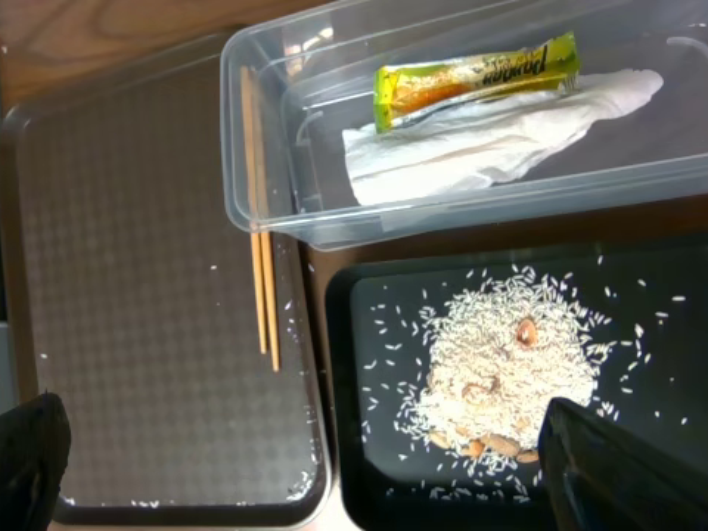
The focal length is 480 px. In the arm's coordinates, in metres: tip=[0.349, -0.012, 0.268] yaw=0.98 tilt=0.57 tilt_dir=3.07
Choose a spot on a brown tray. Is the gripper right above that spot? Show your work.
Brown tray: pixel (199, 428)
Where the gripper would land: (411, 332)
Error right in the picture ≈ -0.176 m
Error up in the picture ≈ -0.086 m
Picture right, in the arm's axes = (cos(yaw), sin(yaw)) = (cos(0.98), sin(0.98)) = (0.557, 0.830)
Picture up, in the arm's axes = (-sin(yaw), cos(yaw)) = (-0.830, 0.557)
Move = error right · picture right + error up · picture up = -0.176 · (0.557, 0.830) + (-0.086) · (-0.830, 0.557) = (-0.027, -0.194) m
Target = tip + move = (0.349, -0.012) + (-0.027, -0.194) = (0.322, -0.206) m
Distance to move = √((-0.027)² + (-0.194)²) = 0.196 m
Lined up (within 0.02 m)? 0.196 ≥ 0.02, so no
